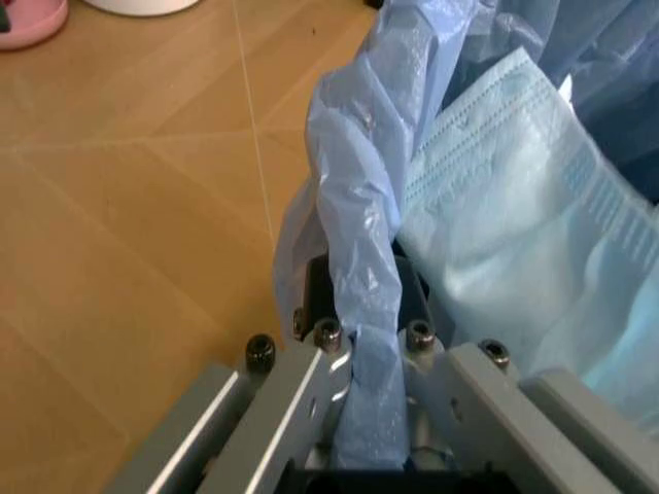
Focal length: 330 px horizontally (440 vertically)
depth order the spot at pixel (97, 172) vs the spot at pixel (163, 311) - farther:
spot at pixel (97, 172)
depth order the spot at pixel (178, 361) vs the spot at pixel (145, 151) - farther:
spot at pixel (145, 151)
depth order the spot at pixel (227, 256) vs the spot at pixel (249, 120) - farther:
spot at pixel (249, 120)
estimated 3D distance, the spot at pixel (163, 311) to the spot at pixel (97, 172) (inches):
9.4
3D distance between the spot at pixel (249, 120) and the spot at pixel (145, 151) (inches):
7.6
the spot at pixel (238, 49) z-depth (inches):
29.9
